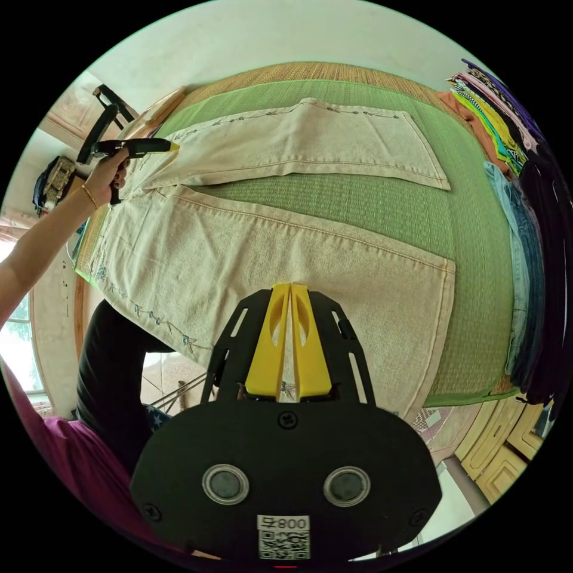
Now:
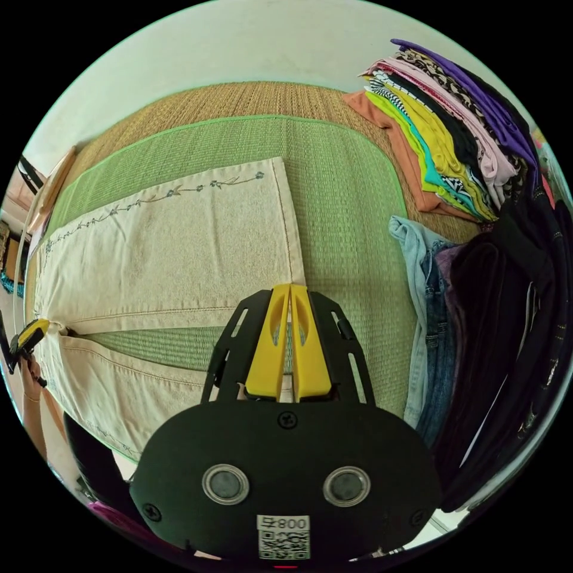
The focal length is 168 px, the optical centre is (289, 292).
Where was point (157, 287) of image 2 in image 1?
[346, 158]
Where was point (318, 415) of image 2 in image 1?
on the gripper
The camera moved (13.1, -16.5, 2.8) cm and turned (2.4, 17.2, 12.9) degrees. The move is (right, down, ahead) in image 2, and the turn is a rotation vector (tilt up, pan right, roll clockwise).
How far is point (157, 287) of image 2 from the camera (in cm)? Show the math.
Same point in image 1: (346, 158)
Lens distortion: too large to triangulate
Depth ≈ 15.7 cm
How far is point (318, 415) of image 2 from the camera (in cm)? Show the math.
Same point in image 1: it moves with the camera, so can't triangulate
Depth ≈ 4.6 cm
